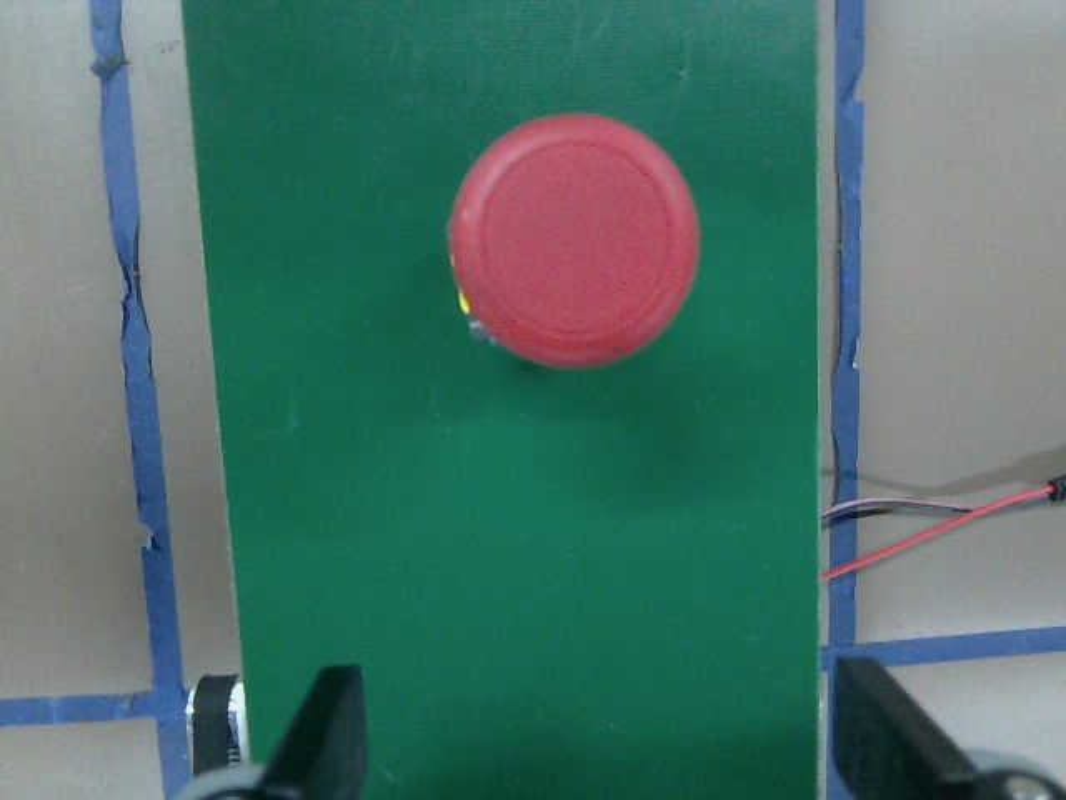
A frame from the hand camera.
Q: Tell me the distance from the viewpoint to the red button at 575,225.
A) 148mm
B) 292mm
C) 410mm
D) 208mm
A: A
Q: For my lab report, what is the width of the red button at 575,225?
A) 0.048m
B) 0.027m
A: A
